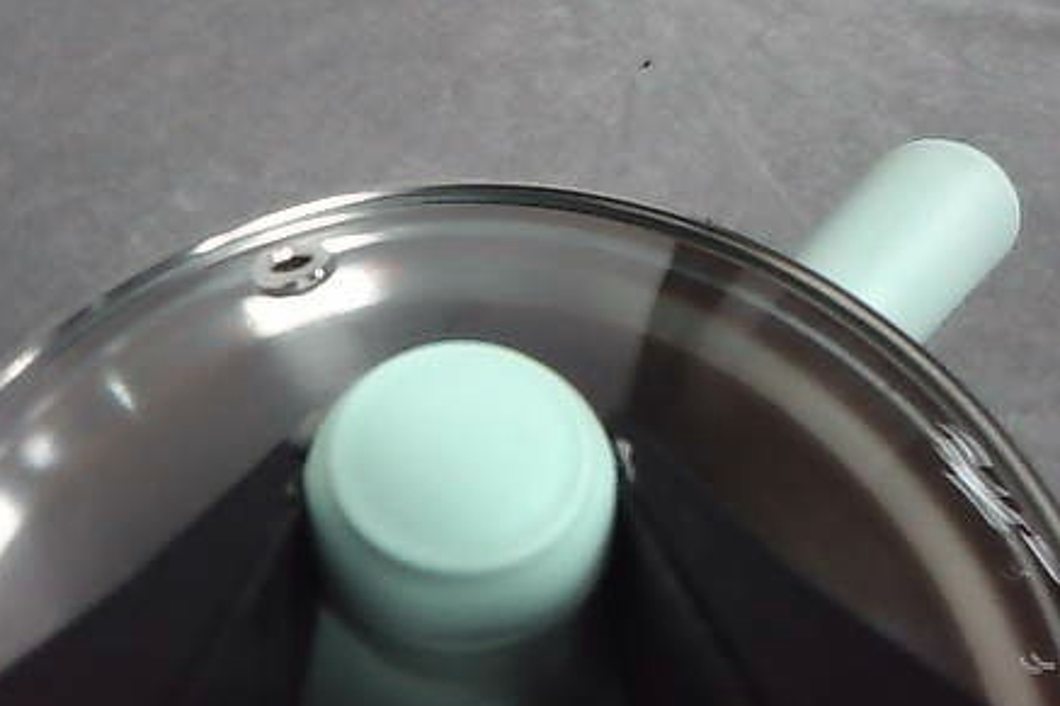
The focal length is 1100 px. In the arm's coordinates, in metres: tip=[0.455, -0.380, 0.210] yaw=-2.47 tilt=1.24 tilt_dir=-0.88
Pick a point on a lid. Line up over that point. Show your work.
Lid: at (811, 416)
Going straight down, the gripper lands at: (468, 457)
Offset right in the image ≈ 0.050 m
Offset up in the image ≈ 0.031 m
Image right, in the arm's axes = (cos(yaw), sin(yaw)) = (cos(-2.47), sin(-2.47)) = (-0.783, -0.622)
Image up, in the arm's axes = (-sin(yaw), cos(yaw)) = (0.622, -0.783)
Move = offset right × image right + offset up × image up = 0.050 × (-0.783, -0.622) + 0.031 × (0.622, -0.783) = (-0.020, -0.055) m
Target = tip + move = (0.455, -0.380) + (-0.020, -0.055) = (0.435, -0.435) m
Length of the move = √((-0.020)² + (-0.055)²) = 0.059 m
Lined up before moving (within 0.02 m)? 0.059 ≥ 0.02, so no
